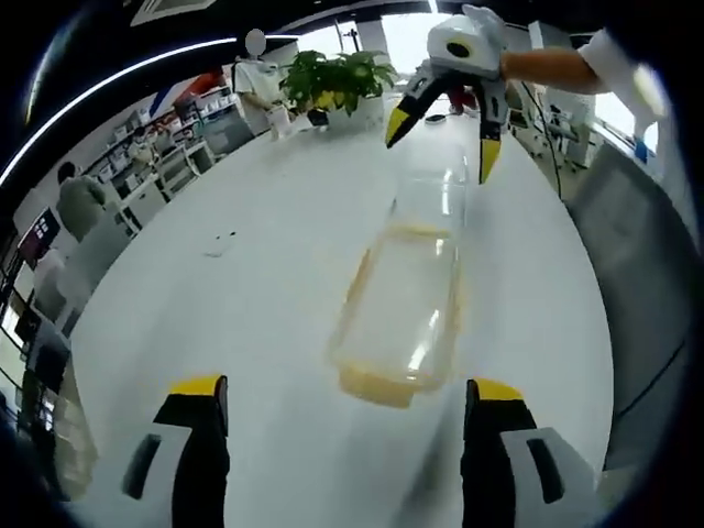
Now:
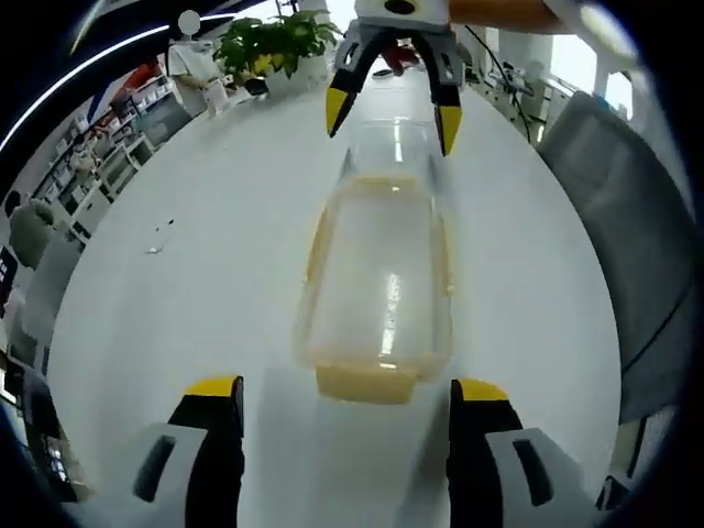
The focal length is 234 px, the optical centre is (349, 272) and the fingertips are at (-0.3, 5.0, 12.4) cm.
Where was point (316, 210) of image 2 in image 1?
[362, 244]
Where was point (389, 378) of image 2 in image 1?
[396, 386]
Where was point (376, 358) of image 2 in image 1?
[389, 369]
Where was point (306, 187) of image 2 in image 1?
[356, 225]
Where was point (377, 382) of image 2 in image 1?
[387, 388]
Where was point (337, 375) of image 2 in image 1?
[357, 379]
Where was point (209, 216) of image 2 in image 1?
[268, 234]
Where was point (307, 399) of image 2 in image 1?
[330, 400]
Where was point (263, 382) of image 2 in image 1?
[293, 382]
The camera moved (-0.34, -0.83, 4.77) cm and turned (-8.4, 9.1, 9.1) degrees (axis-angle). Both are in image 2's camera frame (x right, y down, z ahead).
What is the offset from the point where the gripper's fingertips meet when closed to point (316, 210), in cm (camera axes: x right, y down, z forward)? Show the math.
In image 1: (362, 244)
Lens distortion: small
Corrected for the turn = (362, 244) rotated by (8.4, -9.1, -9.1) degrees = (317, 209)
Disparity in x = 317 - 316 = 1 px, too small to triangulate
Depth by eye ~ 23.5 cm
Right of the camera ~ -3.4 cm
Down from the camera ~ -6.4 cm
Offset = (right, down, depth) - fingertips = (-3.4, -6.4, 23.5) - (-0.3, 5.0, 12.4) = (-3.1, -11.4, 11.1) cm
Between the fingers? no
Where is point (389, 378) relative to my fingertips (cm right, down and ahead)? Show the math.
In image 1: (396, 386)
Lens distortion: small
Corrected for the turn = (396, 386) rotated by (8.4, -9.1, -9.1) degrees = (370, 339)
Disparity in y = 339 - 378 = -39 px
Pixels from centre = 339 - 272 = 67 px
Depth = (focal length * move down - pixels from centre * move ahead) / disparity = (234 * (-0.83) - 67 * 4.77) / (-39) = (-194.22 - 319.59) / (-39) = -513.81 / (-39) = 13.2 cm
Right of the camera ~ 2.5 cm
Down from the camera ~ 6.6 cm
Offset = (right, down, depth) - fingertips = (2.5, 6.6, 13.2) - (-0.3, 5.0, 12.4) = (2.8, 1.6, 0.8) cm
Between the fingers? maybe
